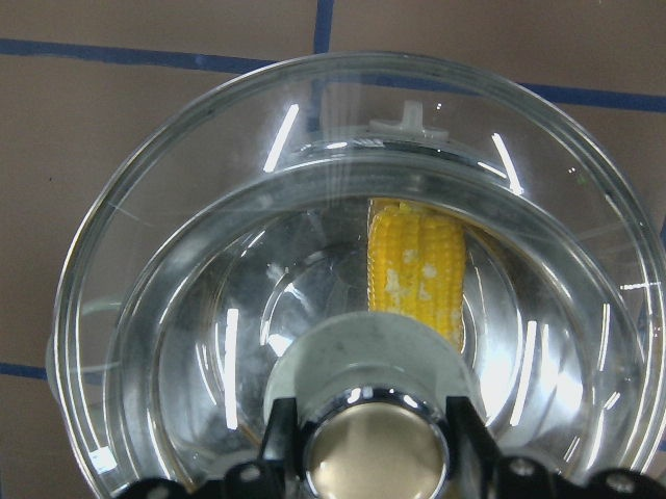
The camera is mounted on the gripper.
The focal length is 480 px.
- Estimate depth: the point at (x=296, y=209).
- About 20.8 centimeters.
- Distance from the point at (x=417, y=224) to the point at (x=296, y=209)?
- About 6.2 centimeters.
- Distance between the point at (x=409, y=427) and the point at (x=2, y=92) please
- About 35.0 centimeters.
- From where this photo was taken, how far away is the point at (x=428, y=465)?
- About 13.1 centimeters.
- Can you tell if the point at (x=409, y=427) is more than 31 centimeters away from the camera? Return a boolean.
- False
